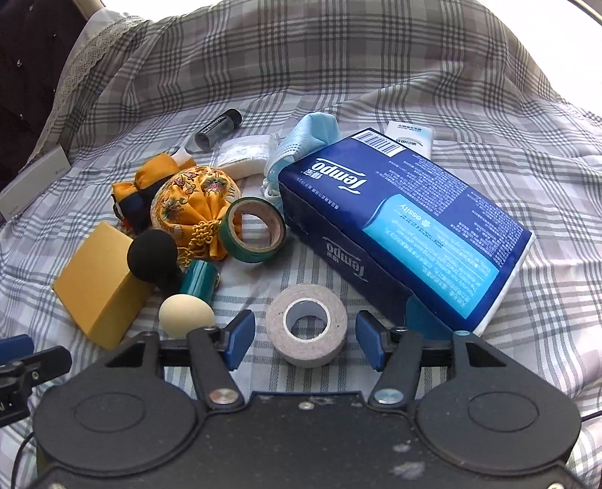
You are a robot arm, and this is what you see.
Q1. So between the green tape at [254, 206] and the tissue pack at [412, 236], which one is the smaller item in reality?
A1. the green tape

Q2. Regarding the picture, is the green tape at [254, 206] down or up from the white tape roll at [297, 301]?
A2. up

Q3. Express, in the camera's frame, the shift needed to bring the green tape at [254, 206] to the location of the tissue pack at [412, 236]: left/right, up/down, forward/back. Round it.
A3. right by 10cm, down by 3cm, back by 7cm

